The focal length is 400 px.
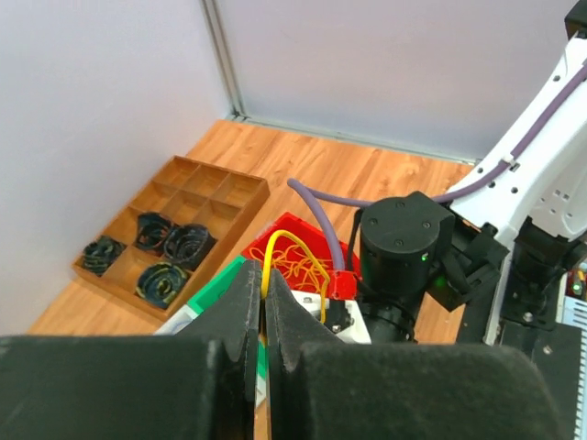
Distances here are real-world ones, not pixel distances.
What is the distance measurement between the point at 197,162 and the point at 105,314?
0.38 m

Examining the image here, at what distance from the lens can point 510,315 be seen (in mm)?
619

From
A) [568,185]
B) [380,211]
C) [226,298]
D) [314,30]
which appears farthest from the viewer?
[314,30]

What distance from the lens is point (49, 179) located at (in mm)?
685

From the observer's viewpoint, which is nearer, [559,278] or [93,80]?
[559,278]

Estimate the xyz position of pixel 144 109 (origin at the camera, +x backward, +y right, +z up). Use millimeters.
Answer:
(-841, -326, 241)

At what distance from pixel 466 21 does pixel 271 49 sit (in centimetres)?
42.6

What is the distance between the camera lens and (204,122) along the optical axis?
1033mm

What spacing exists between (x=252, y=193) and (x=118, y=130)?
1.009 feet

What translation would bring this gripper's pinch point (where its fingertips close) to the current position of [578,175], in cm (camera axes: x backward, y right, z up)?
(-31.8, 33.1, 7.0)

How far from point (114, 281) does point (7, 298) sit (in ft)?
0.60

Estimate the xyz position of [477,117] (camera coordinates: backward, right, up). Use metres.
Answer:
(-0.854, 0.382, 0.213)

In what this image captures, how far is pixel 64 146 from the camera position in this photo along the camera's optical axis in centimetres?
69.6

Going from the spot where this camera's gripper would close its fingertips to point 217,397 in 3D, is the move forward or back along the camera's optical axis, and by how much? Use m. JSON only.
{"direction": "back", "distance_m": 0.109}

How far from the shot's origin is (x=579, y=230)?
0.52 m

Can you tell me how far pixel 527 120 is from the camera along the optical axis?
13.86 inches

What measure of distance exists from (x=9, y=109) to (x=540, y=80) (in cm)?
91.7

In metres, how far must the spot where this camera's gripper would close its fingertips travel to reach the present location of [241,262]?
0.52

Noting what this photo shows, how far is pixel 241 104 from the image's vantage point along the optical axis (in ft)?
3.66

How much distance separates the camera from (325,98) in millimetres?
983

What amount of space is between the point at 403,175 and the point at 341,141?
0.579ft

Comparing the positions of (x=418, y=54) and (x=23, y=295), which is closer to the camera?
(x=23, y=295)

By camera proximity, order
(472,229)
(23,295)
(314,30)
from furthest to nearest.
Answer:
(314,30), (23,295), (472,229)

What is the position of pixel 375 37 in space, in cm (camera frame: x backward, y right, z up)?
(-82.0, 16.5, 37.2)

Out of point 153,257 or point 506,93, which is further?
point 506,93

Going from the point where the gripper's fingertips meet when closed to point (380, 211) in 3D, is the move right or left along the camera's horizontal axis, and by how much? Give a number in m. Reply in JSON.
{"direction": "right", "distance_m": 0.078}

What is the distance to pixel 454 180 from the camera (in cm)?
82.4
